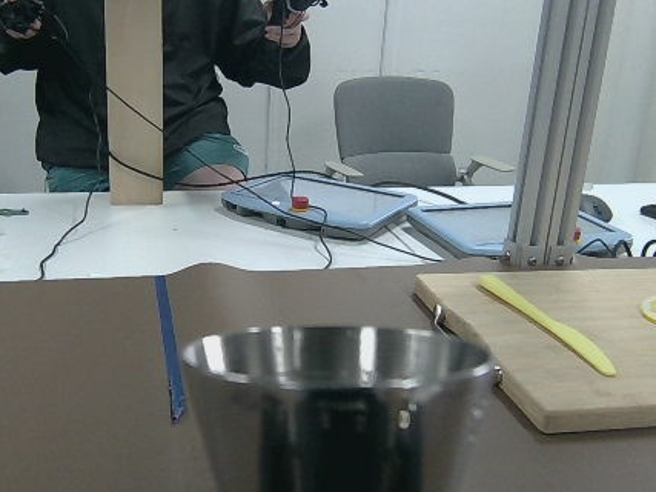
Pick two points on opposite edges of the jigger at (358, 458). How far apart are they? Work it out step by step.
Physical span ≈ 7.1 cm
Edge pixels: (208, 458), (461, 458)
Span in the image = 461 - 208 = 253 px
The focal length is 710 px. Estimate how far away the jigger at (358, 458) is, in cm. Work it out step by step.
Distance from the camera = focal length * physical span / span in the image = 710 * 7.1 / 253 = 19.9 cm
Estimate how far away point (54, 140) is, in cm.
156.3
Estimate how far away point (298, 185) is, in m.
1.331
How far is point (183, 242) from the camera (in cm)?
111.0
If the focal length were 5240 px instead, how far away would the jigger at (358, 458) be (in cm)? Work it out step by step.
Distance from the camera = focal length * physical span / span in the image = 5240 * 7.1 / 253 = 147.1 cm
